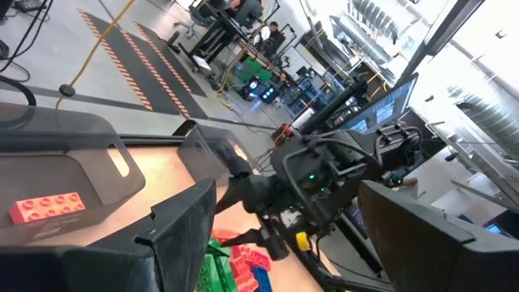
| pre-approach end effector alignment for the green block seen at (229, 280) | Left 63 millimeters, down 291 millimeters. |
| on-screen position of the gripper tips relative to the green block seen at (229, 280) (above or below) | Above. |
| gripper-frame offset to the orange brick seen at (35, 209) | Left 269 millimeters, down 112 millimeters, forward 158 millimeters. |
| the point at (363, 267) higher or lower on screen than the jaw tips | Lower. |
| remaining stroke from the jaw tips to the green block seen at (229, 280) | 230 millimeters. |
